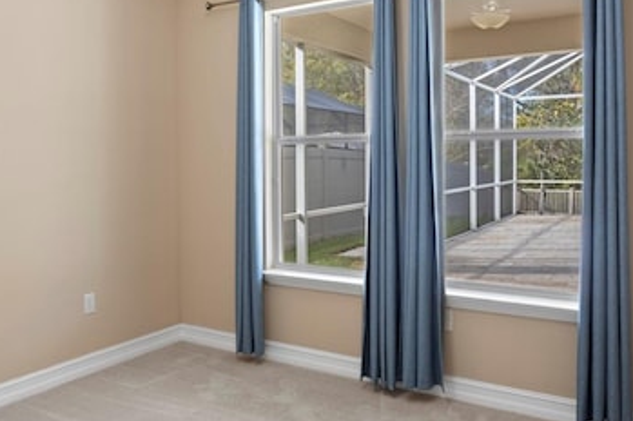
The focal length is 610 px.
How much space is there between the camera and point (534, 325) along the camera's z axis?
129 inches

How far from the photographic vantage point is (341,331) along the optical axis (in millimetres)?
3852

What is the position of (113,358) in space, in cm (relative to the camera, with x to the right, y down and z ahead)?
(-132, 95, 396)

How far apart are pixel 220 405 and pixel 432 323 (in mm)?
1223

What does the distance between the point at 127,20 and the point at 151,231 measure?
1.46 metres

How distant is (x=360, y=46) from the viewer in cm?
378

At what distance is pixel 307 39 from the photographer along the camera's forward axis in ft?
13.4

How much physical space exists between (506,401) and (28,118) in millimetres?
3031

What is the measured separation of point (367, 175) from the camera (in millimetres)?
3795

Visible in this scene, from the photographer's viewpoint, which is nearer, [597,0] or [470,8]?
[597,0]

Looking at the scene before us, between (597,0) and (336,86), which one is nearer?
(597,0)

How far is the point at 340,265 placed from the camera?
4096mm

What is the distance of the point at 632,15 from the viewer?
2.90 meters

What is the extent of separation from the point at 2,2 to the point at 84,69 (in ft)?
2.09

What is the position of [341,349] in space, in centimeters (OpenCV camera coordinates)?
(15, 84, 385)

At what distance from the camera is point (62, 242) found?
3621 millimetres

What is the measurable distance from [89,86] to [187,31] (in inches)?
36.2

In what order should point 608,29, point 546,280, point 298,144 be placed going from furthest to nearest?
1. point 298,144
2. point 546,280
3. point 608,29

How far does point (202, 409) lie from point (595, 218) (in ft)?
7.17

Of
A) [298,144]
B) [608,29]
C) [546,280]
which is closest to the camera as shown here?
[608,29]

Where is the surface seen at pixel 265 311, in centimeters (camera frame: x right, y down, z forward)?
(-35, 66, 412)

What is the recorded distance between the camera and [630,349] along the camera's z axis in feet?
9.67

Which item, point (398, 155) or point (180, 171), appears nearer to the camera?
point (398, 155)
